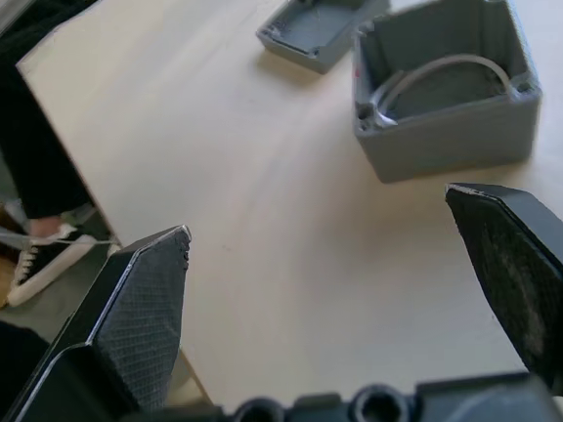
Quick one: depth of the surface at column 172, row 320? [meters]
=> 0.086
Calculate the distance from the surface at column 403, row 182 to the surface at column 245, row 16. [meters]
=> 0.256
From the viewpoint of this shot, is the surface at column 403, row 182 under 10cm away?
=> no
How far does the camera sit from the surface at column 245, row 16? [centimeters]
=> 36.2
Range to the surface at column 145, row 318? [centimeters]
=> 7.4
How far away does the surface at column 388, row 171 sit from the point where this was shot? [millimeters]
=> 198
